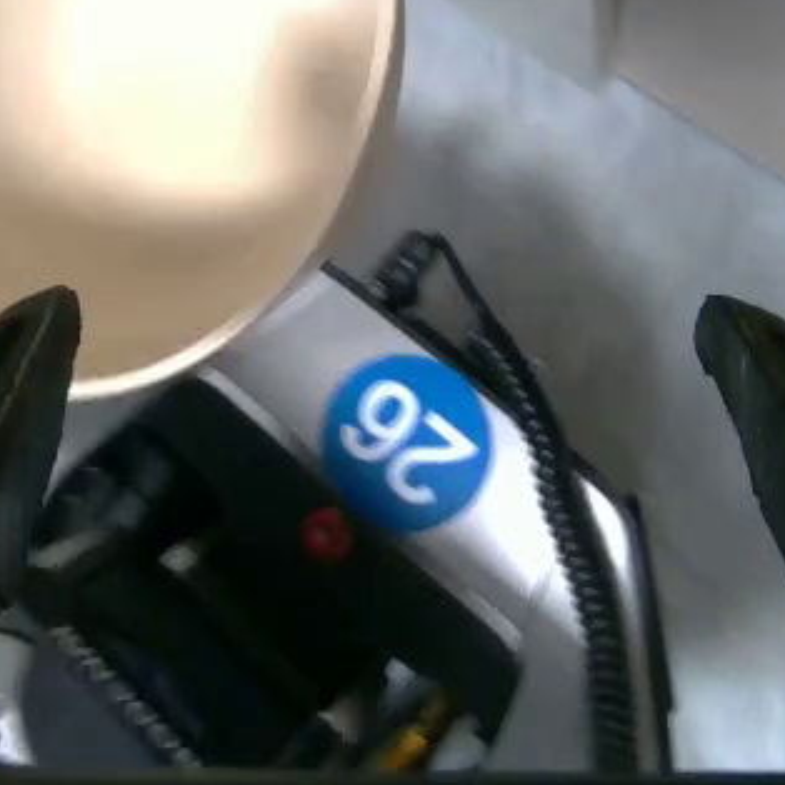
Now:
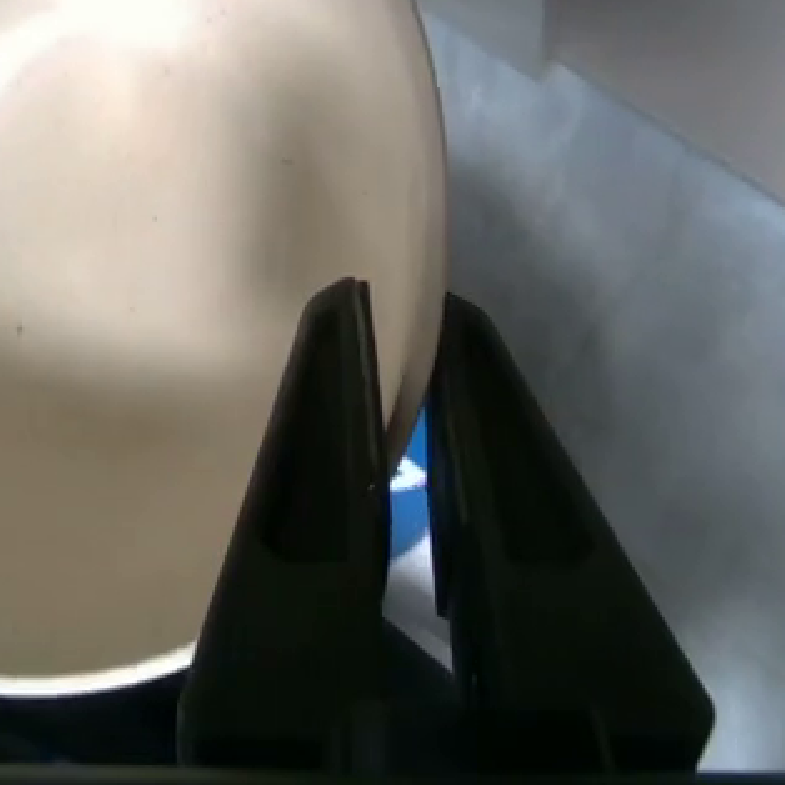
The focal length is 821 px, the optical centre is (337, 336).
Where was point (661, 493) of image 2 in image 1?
[711, 493]
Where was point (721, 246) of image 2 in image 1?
[775, 254]
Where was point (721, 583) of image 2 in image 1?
[769, 584]
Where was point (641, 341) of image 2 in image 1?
[694, 345]
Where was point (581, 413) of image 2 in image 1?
[634, 413]
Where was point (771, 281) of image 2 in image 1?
out of view
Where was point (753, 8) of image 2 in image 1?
out of view
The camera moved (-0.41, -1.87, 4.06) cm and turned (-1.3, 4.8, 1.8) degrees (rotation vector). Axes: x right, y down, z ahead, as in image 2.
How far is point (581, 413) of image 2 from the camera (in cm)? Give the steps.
Match in image 1: (634, 413)
Lens distortion: small
With the camera's turn undone = (634, 413) rotated by (1.3, -4.8, -1.8) degrees = (560, 384)
Parallax in y = 384 - 413 = -29 px
Pixels from centre = 384 - 336 = 48 px
Depth = (focal length · move down - pixels from centre · move ahead) / parallax = (821 · (-1.87) - 48 · 4.06) / (-29) = (-1535.27 - 194.88) / (-29) = -1730.15 / (-29) = 59.7 cm
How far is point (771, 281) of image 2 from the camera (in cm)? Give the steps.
Match in image 1: out of view, so can't triangulate
Estimated depth ≈ 54.4 cm
